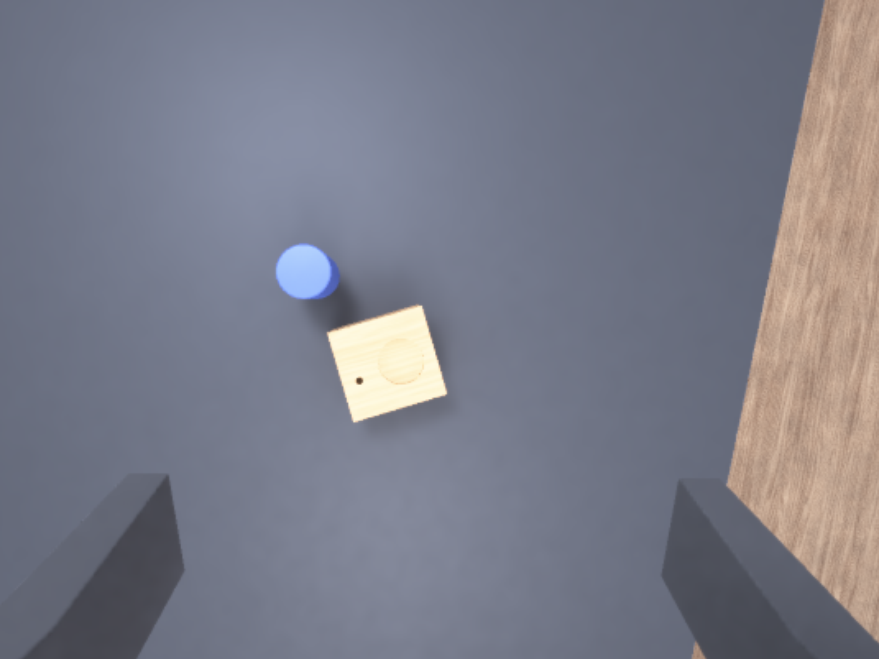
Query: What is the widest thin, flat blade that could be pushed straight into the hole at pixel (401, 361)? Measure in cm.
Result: About 3.4 cm
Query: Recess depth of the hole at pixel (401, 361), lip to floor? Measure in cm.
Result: About 0.4 cm
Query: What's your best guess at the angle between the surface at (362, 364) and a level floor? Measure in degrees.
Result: About 0 degrees
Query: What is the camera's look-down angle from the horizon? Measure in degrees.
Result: About 83 degrees
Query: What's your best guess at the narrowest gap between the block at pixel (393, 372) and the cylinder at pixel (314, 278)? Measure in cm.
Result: About 2.7 cm
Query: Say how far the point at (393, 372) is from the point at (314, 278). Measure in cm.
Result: About 9.3 cm
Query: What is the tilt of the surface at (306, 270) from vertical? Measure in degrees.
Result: About 90 degrees
